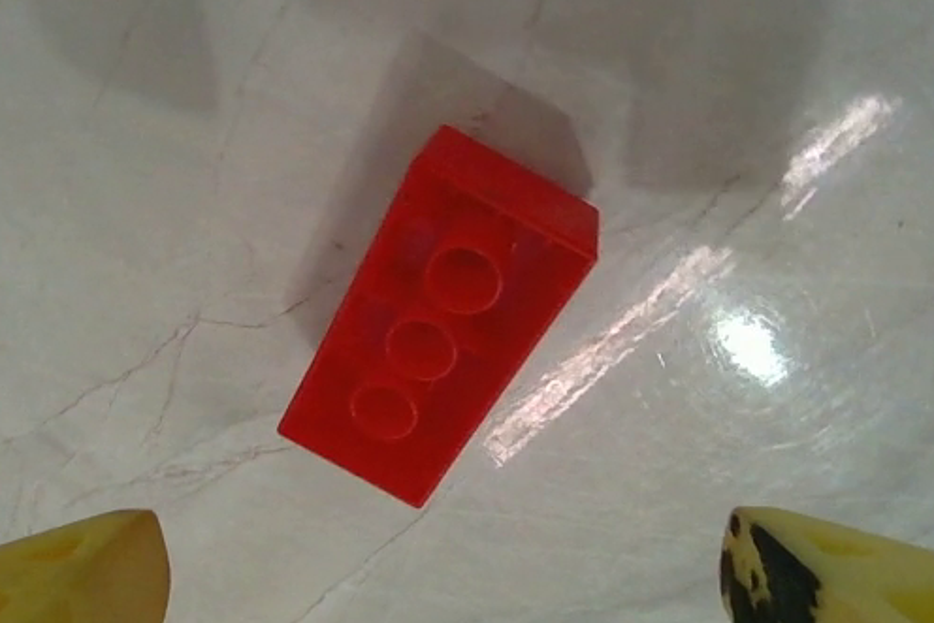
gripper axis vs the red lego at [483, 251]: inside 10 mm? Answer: No
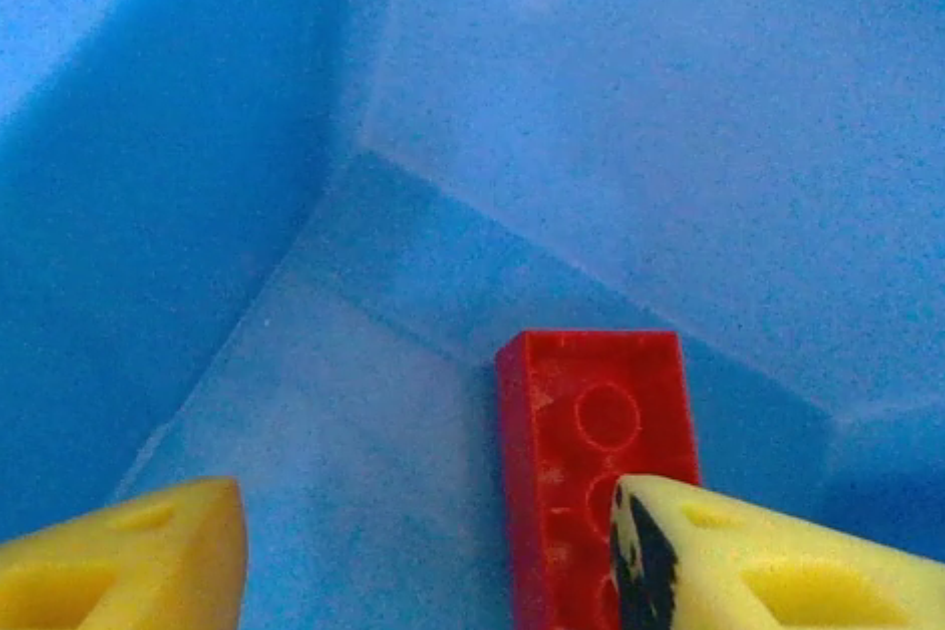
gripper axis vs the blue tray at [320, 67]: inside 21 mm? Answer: No
